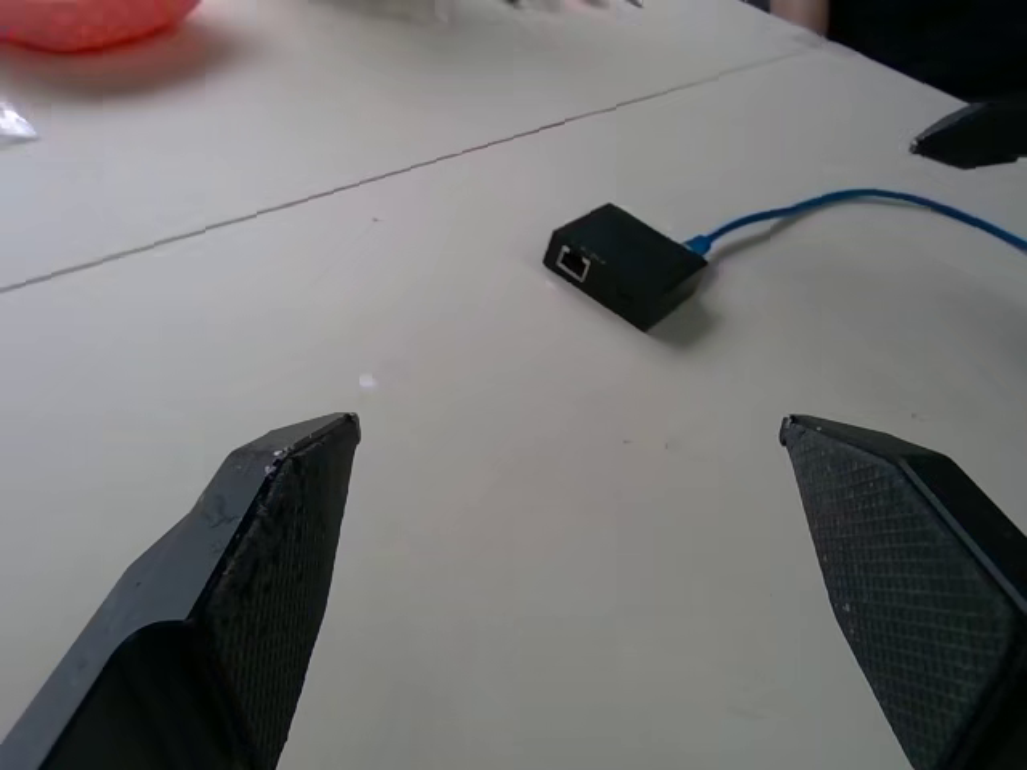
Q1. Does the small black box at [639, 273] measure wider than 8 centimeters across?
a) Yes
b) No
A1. b

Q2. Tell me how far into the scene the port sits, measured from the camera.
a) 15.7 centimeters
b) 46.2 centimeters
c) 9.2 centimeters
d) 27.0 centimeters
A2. d

